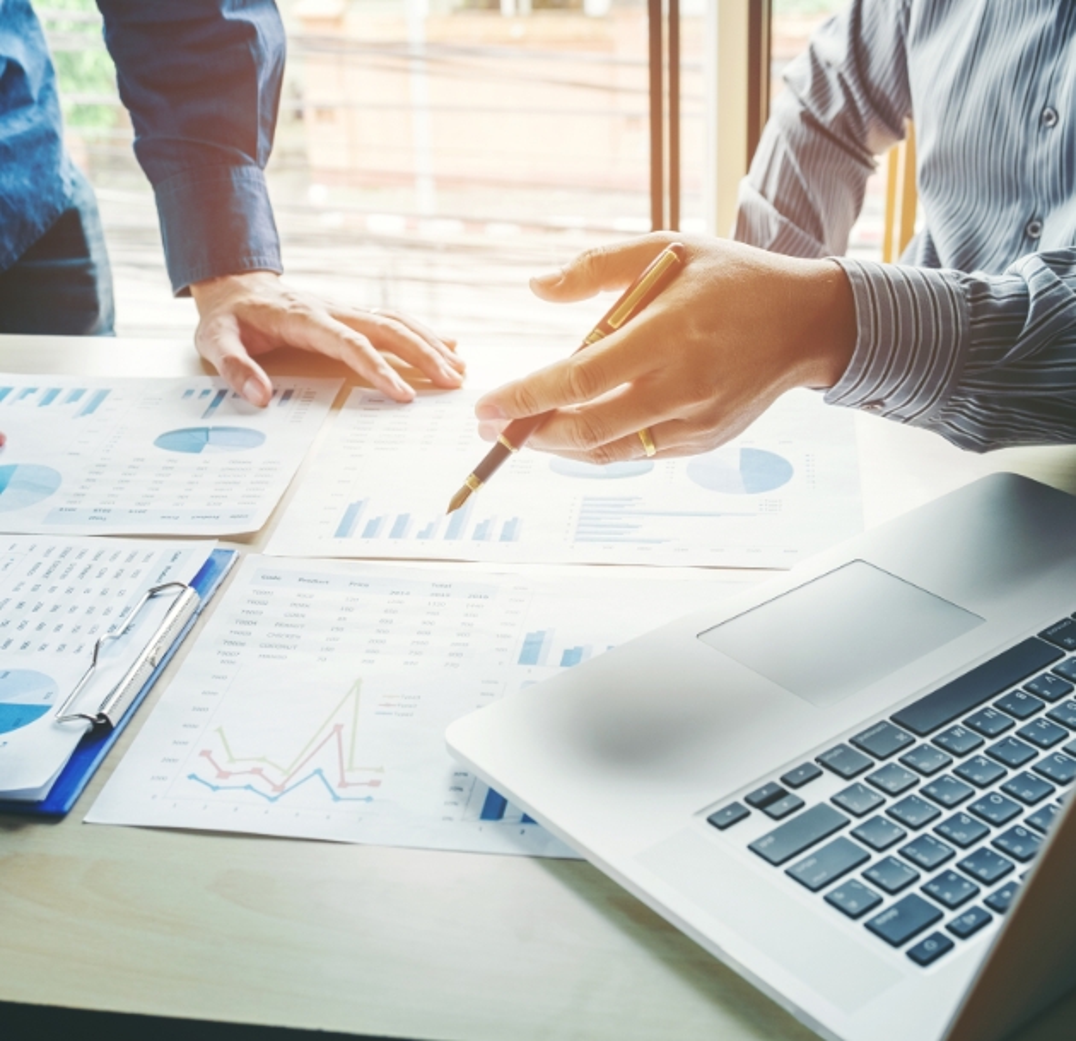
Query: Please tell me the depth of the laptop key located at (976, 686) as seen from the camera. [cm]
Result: Approx. 62.1 centimeters
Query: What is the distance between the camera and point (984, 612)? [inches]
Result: Approx. 26.2 inches
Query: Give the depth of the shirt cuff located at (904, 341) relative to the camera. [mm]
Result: Approx. 742 millimeters
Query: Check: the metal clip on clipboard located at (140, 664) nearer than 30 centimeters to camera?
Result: No
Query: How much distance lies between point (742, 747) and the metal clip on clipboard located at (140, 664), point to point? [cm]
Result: Approx. 24.6 centimeters
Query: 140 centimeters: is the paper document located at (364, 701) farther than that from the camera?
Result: No
